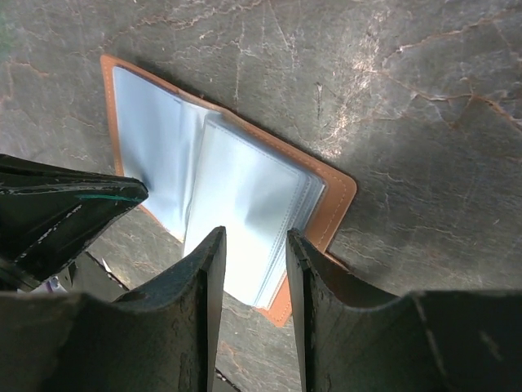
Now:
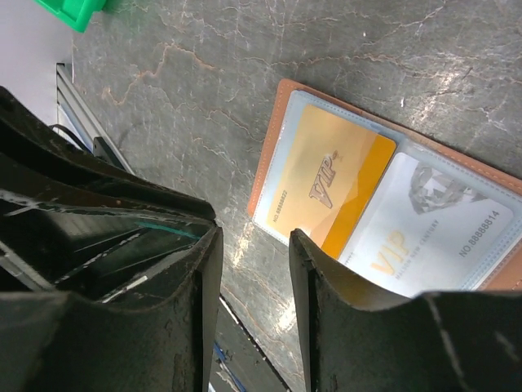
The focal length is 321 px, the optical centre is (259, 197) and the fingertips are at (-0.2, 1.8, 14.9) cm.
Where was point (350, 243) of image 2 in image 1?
[193, 207]
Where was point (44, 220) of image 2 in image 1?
out of view
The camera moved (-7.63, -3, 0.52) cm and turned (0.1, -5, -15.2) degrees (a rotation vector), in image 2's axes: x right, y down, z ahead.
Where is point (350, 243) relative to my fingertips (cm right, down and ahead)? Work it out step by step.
Same point in image 1: (193, 207)
Lens distortion: small
With the camera's turn undone = (193, 207) rotated by (-0.1, 5, 15.2) degrees = (221, 194)
Shift in x = 221 - 350 = -129 px
Pixels from centre = 221 - 259 = -38 px
Depth = (focal length · move right - pixels from centre · move ahead) / shift = (321 · (-7.63) - (-38) · 0.52) / (-129) = (-2449.23 - (-19.76)) / (-129) = -2429.47 / (-129) = 18.8 cm
Right of the camera = (x - centre x) · depth / focal length = (350 - 259) · 18.8 / 321 = 5.3 cm
Down from the camera = (y - centre y) · depth / focal length = (243 - 197) · 18.8 / 321 = 2.7 cm
From the fingertips = (right, down, depth) - fingertips = (5.3, 2.7, 18.8) - (-0.2, 1.8, 14.9) = (5.5, 0.9, 3.9) cm
Between the fingers? no
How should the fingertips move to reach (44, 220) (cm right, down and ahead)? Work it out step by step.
Same point in image 1: out of view, so can't triangulate
Depth by eye ≈ 14.3 cm
Right of the camera = (x - centre x) · depth / focal length = (44 - 259) · 14.3 / 321 = -9.6 cm
Down from the camera = (y - centre y) · depth / focal length = (220 - 197) · 14.3 / 321 = 1.0 cm
From the fingertips = (right, down, depth) - fingertips = (-9.6, 1.0, 14.3) - (-0.2, 1.8, 14.9) = (-9.4, -0.8, -0.6) cm
Between the fingers? no
